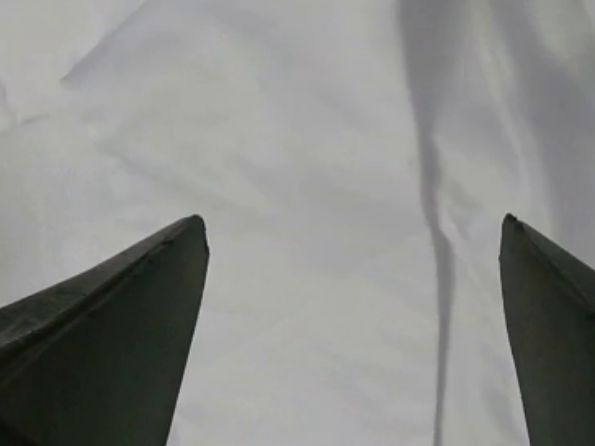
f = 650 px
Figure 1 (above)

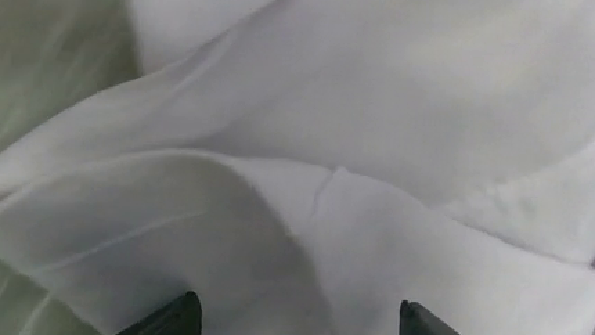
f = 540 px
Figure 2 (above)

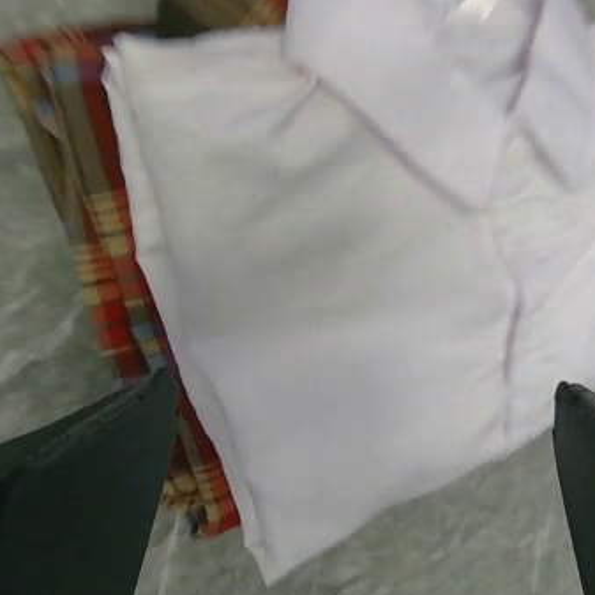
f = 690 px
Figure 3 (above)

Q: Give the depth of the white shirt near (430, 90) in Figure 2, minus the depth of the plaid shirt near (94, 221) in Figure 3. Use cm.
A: -10 cm
